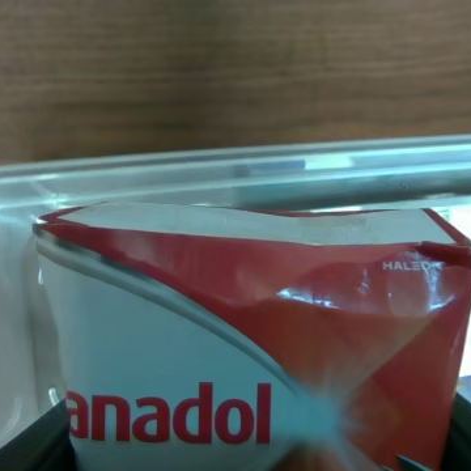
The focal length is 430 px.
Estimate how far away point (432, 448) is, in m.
0.066
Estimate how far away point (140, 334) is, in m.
0.061
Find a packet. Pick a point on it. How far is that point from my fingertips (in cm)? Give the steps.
Where the fingertips would meet: pixel (246, 386), depth ≈ 9.5 cm
Packet: pixel (263, 326), depth ≈ 6.1 cm
Ahead = object depth - fingertip depth = 6.1 - 9.5 = -3.4 cm
Right of the fingertips ≈ 0.3 cm
Down from the fingertips ≈ -2.1 cm
Distance = √(ahead² + right² + down²) = √((-3.4)² + 0.3² + (-2.1)²) = 4.0 cm
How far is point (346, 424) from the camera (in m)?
0.062
